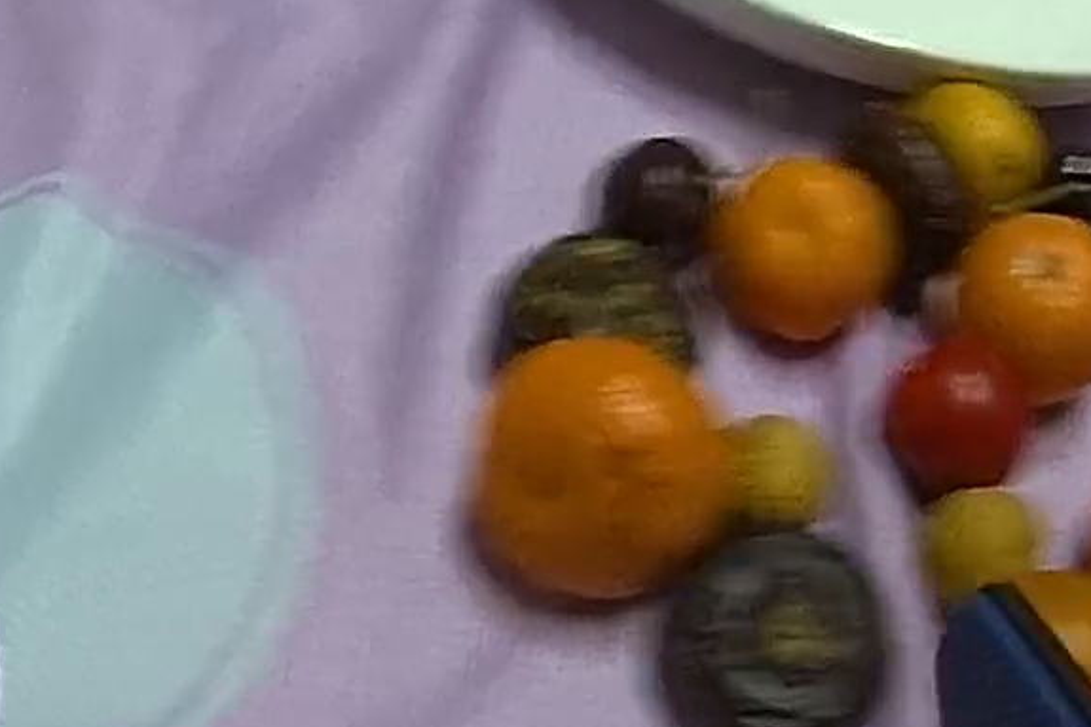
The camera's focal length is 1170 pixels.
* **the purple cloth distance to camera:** 26.5 centimetres
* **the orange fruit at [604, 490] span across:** 4.2 centimetres
